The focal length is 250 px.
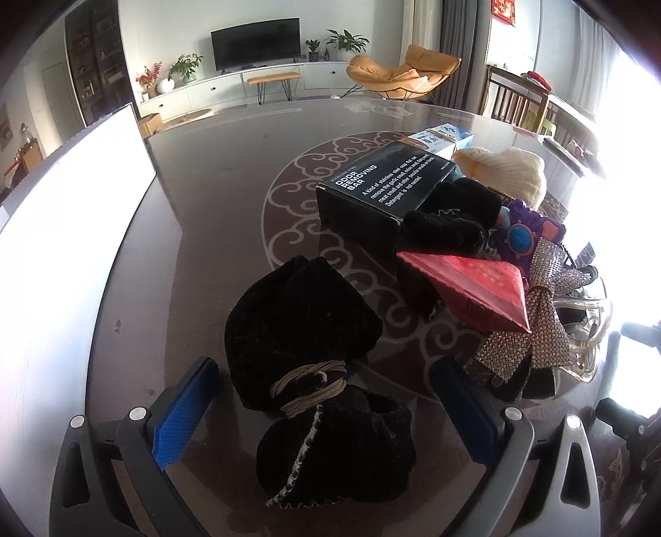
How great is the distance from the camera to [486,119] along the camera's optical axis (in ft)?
1.323

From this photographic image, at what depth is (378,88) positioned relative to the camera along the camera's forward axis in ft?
4.578

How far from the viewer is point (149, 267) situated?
15.5cm

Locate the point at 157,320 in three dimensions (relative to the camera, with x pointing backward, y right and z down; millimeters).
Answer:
(-130, -102, 20)

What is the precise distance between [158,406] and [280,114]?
1.399ft

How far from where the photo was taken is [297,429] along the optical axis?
2.91 inches

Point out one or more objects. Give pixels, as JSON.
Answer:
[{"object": "black pouch", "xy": [305, 359]}]

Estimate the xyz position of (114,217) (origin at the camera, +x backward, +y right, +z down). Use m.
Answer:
(-0.145, -0.167, -0.056)

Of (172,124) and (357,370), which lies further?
(172,124)

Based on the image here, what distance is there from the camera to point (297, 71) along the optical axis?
182.7cm

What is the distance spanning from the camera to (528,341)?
0.081 meters

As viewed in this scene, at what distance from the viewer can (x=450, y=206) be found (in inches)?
5.36

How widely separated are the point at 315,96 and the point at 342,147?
2523mm

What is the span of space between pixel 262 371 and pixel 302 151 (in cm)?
24.1

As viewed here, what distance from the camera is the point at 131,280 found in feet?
0.486

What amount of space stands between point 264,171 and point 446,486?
0.276m

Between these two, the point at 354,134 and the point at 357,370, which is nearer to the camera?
the point at 357,370

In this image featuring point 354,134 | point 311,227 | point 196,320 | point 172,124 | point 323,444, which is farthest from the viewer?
point 172,124
